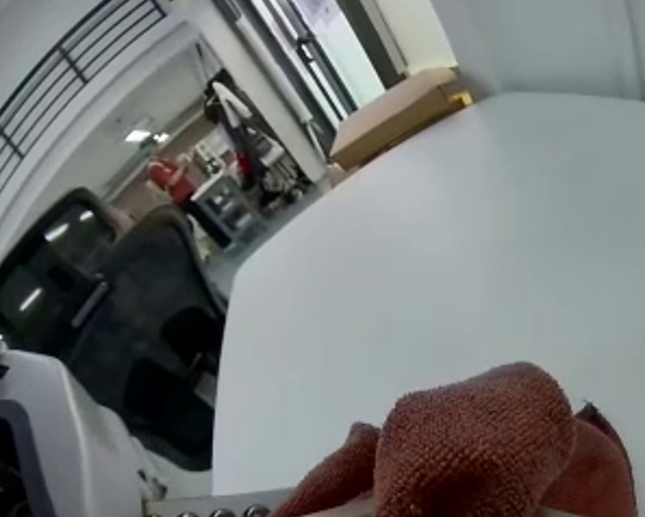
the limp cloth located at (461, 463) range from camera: 5 cm
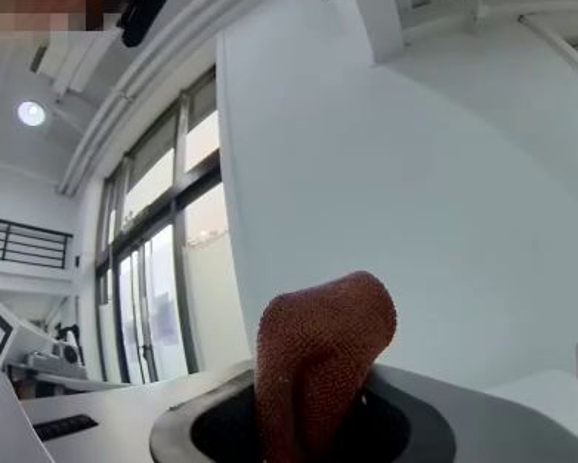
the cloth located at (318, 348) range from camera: 6 cm
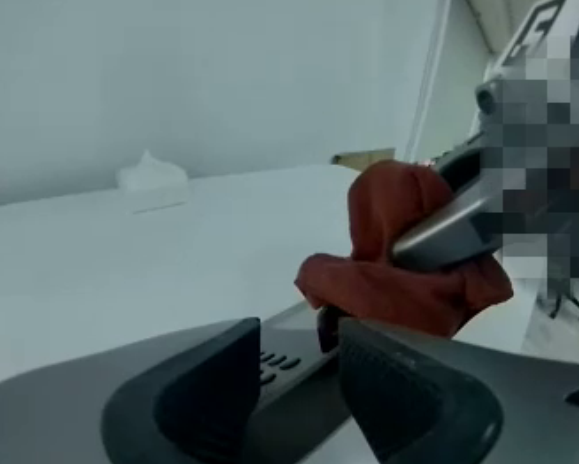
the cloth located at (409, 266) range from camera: 16 cm
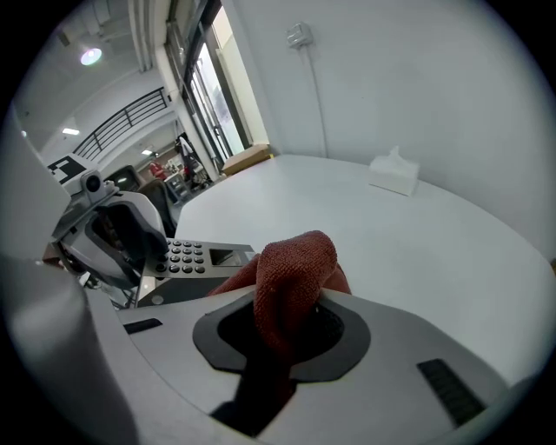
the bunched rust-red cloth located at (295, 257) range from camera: 7 cm
